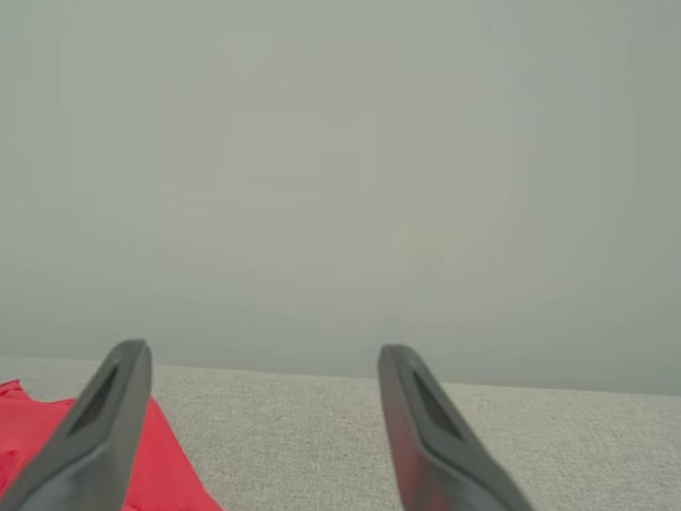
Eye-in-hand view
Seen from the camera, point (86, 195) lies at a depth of 65 centimetres.
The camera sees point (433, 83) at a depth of 58 centimetres.
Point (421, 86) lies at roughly 58 centimetres from the camera.
